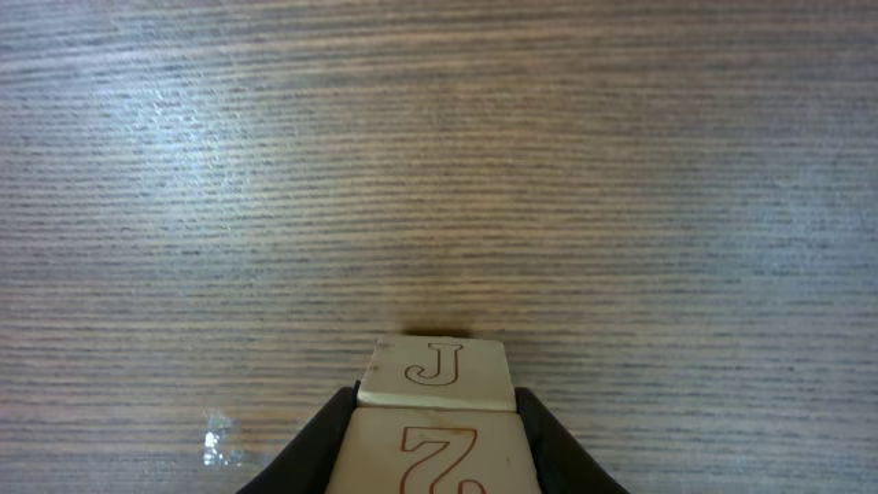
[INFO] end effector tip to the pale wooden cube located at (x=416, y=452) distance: 1.0 in
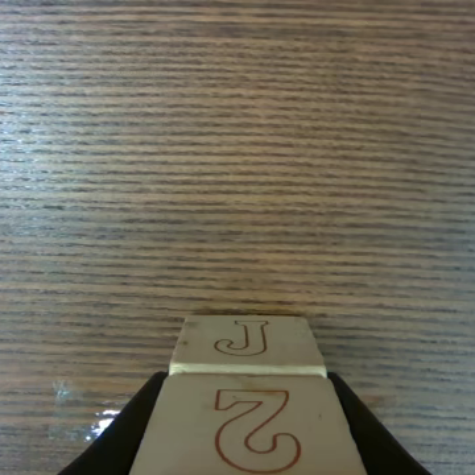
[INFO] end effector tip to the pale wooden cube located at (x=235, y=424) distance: 1.1 in
